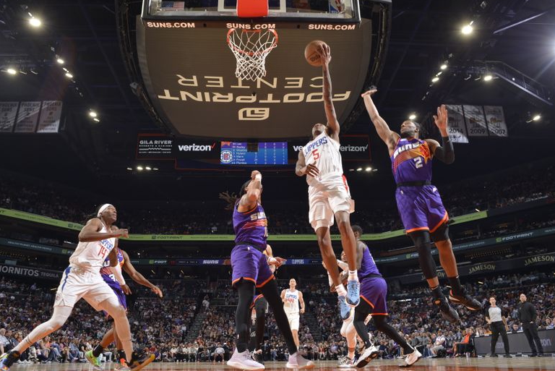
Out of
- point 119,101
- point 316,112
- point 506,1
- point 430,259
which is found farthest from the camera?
point 119,101

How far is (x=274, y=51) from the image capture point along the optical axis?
987 cm

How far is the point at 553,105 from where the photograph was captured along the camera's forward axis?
65.5 feet

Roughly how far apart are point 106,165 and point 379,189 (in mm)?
20378

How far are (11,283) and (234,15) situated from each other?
87.8ft

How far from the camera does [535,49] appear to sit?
1830 centimetres

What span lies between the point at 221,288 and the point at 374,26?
897 inches

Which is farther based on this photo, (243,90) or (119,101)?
(119,101)

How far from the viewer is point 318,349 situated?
20378mm

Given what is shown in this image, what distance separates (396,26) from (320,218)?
14.6 m

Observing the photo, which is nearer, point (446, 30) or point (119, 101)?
point (446, 30)

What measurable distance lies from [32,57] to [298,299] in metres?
14.9

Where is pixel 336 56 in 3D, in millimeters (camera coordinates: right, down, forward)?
(1485, -3261, 10206)

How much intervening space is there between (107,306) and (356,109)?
10.1 meters

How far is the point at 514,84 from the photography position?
1857 centimetres

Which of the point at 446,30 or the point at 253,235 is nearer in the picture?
the point at 253,235

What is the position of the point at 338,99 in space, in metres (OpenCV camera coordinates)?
(1.73, -2.44, 11.46)

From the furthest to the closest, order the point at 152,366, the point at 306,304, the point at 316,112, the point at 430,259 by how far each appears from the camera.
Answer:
the point at 306,304, the point at 316,112, the point at 152,366, the point at 430,259

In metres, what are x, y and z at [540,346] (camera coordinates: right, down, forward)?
(6.81, 4.16, 10.44)

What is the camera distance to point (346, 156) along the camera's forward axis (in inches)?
809

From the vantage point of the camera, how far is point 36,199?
1141 inches

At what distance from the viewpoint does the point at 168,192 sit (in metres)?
32.7

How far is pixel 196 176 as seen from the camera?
25970 mm
